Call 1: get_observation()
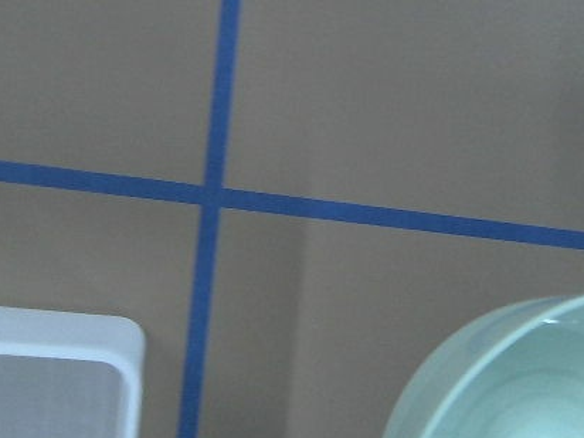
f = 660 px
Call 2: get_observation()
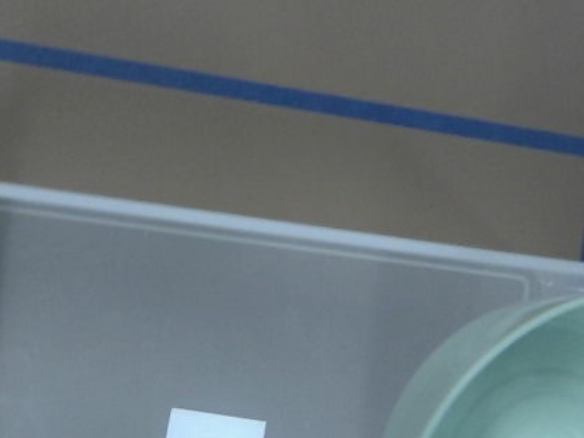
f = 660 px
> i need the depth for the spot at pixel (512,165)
about 32.9 centimeters
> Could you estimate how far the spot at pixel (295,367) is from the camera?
about 32.5 centimeters
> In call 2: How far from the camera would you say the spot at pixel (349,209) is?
about 32.4 centimeters
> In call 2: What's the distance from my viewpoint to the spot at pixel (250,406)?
about 32.4 centimeters
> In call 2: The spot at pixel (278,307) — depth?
about 32.3 centimeters
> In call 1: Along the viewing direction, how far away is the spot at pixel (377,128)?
about 34.8 centimeters
